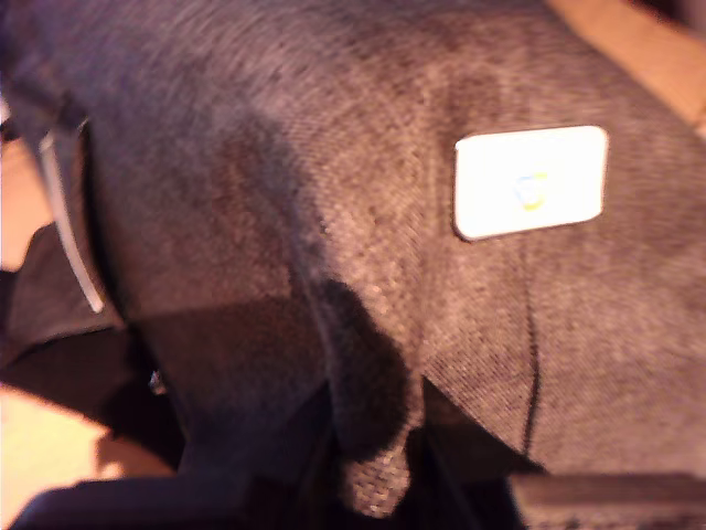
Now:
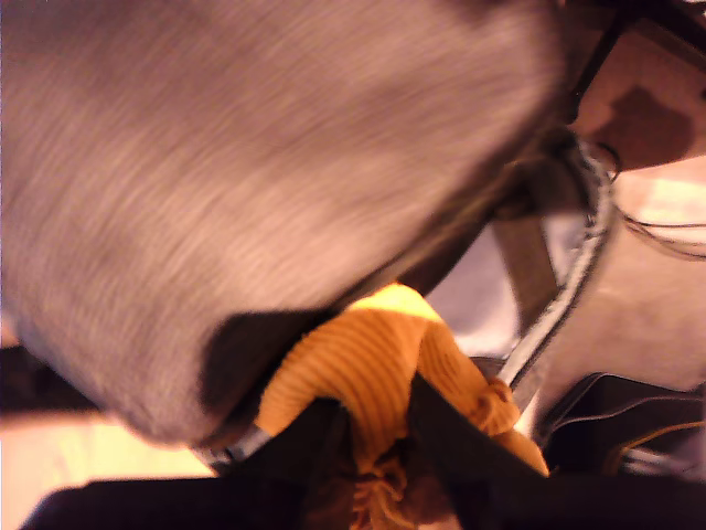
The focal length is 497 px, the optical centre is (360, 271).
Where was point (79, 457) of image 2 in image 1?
[22, 460]
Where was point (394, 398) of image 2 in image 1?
moved
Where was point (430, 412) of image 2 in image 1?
on the gripper
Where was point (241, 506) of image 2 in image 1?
on the gripper
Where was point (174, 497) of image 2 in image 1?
on the gripper
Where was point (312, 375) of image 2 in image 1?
moved
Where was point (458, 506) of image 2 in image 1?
on the gripper
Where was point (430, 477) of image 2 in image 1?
on the gripper
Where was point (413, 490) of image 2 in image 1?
on the gripper
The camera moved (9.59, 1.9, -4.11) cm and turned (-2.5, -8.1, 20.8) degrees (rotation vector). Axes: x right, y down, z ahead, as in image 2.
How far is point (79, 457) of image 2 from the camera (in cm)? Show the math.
Same point in image 1: (22, 460)
Lens distortion: small
Corrected for the turn = (22, 460) rotated by (2.5, 8.1, -20.8) degrees = (195, 510)
Shift in x = 195 - 79 = 116 px
Pixels from centre = 195 - 360 = -165 px
Depth = (focal length * move right - pixels from centre * move ahead) / shift = (497 * 9.59 - (-165) * (-4.11)) / 116 = (4766.23 - 678.15) / 116 = 4088.08 / 116 = 35.2 cm
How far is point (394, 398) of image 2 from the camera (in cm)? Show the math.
Same point in image 1: it moved, so can't triangulate
Depth ≈ 11.0 cm
